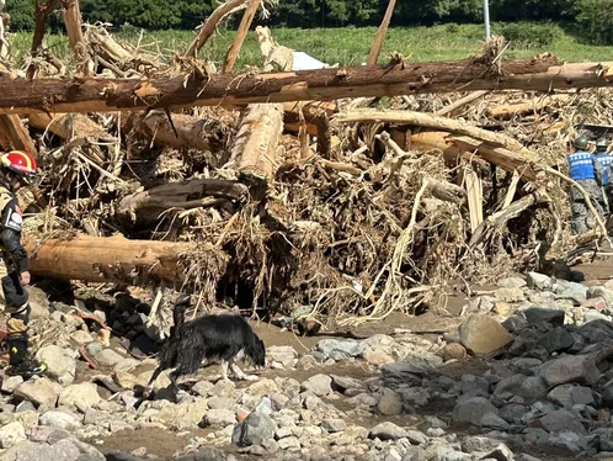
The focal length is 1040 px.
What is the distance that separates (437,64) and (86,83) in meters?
2.43

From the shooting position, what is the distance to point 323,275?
7.71 meters

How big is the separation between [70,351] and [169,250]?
0.99 meters

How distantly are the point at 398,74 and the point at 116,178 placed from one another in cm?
275

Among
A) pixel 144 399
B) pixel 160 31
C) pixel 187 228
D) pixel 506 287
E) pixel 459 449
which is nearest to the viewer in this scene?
pixel 459 449

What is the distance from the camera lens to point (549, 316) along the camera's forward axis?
7.51 metres

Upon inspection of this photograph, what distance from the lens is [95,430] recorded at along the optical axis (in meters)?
5.49

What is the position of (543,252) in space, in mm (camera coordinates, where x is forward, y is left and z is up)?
(9704, -2168, -200)

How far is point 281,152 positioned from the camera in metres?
8.29

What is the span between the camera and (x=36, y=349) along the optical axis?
676 cm

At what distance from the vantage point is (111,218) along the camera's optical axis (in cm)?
831

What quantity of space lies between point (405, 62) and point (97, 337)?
2.83 meters

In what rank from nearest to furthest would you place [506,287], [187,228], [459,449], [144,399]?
1. [459,449]
2. [144,399]
3. [187,228]
4. [506,287]

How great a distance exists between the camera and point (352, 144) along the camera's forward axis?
30.1ft

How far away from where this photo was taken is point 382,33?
27.5ft

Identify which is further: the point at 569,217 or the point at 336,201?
the point at 569,217

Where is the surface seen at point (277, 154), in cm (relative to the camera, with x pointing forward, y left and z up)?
(814, 23, 59)

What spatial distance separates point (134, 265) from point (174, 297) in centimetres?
44

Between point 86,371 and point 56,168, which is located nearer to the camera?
point 86,371

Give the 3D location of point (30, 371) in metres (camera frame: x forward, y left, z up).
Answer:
(6.39, 1.73, -0.88)

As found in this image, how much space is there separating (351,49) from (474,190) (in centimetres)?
3131

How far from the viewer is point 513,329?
7.34m

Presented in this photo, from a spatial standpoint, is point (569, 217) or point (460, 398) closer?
point (460, 398)
